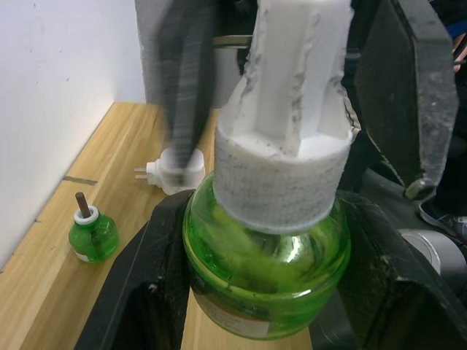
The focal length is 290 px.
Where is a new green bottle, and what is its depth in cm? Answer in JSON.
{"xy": [266, 270], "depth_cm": 6.1}
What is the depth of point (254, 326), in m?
0.068
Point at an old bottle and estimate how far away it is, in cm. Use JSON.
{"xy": [92, 235], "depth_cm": 26.8}
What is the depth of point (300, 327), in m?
0.074
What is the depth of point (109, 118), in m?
0.498
